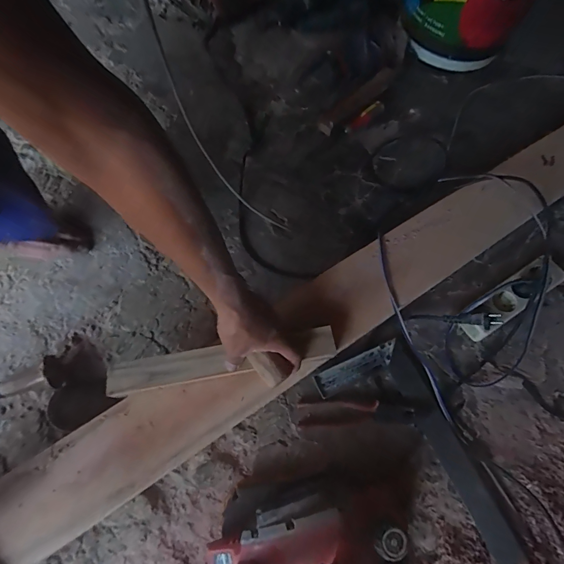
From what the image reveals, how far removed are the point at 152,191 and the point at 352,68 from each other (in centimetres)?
76.4

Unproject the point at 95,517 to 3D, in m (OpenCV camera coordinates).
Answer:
(-0.247, 0.312, 0.497)

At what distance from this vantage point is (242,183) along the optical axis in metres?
0.789

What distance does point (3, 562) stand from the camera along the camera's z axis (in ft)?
1.557

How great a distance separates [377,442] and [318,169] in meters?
0.549

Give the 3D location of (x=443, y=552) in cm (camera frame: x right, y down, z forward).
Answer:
(22.0, 36.8, 50.9)

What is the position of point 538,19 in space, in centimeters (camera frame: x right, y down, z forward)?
(55.0, -56.3, 80.4)

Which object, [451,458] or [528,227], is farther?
[528,227]

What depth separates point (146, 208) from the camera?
329mm

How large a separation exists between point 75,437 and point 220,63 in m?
0.872

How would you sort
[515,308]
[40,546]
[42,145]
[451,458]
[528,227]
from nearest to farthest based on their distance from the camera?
[42,145] → [40,546] → [451,458] → [515,308] → [528,227]

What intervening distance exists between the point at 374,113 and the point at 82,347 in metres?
0.776

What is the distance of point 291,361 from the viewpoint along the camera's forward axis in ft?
1.668

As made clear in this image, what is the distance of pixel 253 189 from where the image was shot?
78.5 cm

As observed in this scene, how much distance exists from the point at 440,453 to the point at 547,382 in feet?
0.729

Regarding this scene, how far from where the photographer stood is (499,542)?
1.692ft

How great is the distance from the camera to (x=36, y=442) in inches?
23.66

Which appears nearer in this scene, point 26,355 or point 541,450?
point 541,450

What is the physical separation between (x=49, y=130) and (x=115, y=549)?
0.574 meters

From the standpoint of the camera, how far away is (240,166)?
0.817 meters

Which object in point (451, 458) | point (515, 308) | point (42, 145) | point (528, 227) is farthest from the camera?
point (528, 227)

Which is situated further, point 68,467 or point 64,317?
point 64,317

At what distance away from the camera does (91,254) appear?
72.7cm
